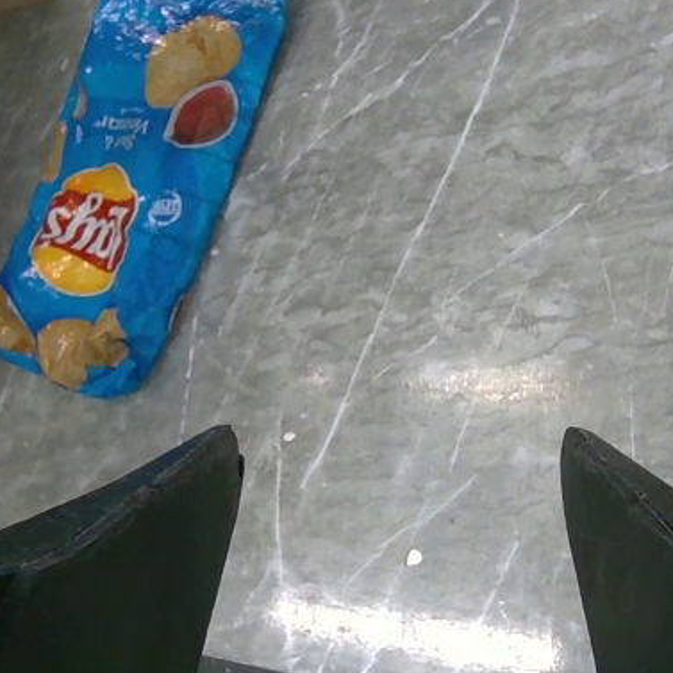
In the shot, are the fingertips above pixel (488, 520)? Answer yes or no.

yes

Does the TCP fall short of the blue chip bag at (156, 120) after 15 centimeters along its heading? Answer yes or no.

yes

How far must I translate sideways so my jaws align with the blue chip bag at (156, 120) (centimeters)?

left 18.4 centimeters

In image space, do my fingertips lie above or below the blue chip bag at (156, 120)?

below

